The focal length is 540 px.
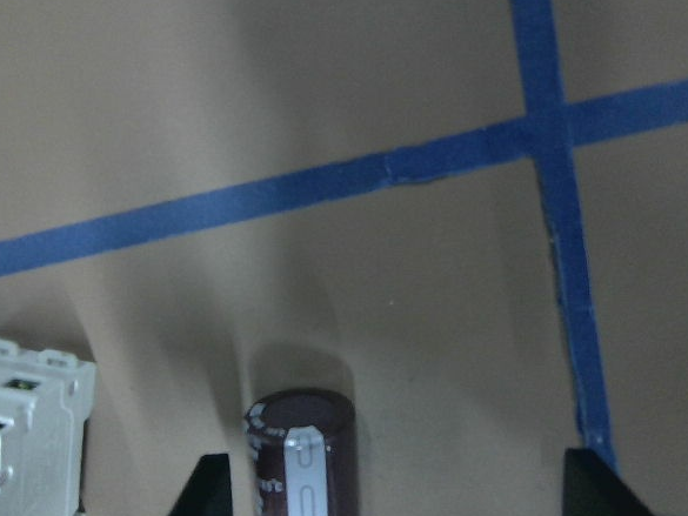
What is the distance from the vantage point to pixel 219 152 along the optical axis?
0.149 metres

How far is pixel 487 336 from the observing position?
0.506 ft

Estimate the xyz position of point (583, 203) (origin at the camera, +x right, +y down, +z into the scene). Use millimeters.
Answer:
(64, -14, 145)

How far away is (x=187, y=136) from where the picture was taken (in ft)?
0.487

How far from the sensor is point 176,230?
0.154 m

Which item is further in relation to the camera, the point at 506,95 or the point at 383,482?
the point at 383,482

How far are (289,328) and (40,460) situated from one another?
0.073 meters

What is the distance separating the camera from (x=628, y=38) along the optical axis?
13.6 centimetres

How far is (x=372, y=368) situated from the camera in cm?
15.9

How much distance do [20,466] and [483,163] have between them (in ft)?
0.460

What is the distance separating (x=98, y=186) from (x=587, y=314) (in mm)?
141

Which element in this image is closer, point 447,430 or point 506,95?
point 506,95

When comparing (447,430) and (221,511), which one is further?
(447,430)

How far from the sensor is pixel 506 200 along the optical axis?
14.6cm

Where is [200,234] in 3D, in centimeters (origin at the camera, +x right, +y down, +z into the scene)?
(-4.0, -0.7, 15.4)

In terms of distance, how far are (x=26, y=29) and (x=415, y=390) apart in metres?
0.145

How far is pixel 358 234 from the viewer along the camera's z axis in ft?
0.495

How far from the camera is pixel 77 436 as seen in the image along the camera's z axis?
0.160 meters

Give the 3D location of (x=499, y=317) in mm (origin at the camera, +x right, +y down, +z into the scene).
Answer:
(44, 17, 153)

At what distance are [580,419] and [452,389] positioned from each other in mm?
39
